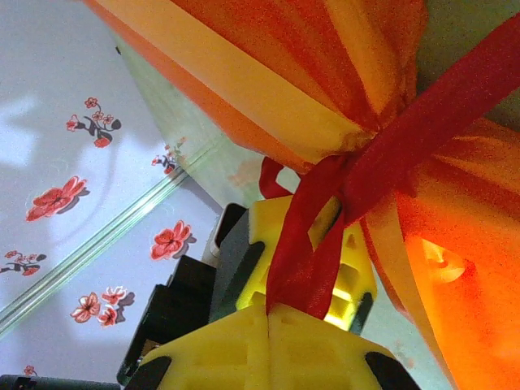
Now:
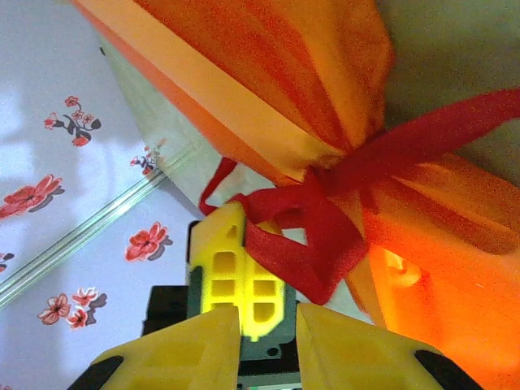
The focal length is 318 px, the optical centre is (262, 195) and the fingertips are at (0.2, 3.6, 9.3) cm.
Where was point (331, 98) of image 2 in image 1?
[357, 70]
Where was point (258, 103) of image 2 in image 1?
[275, 80]
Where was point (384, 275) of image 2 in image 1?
[424, 269]
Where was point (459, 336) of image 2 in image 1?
[511, 338]
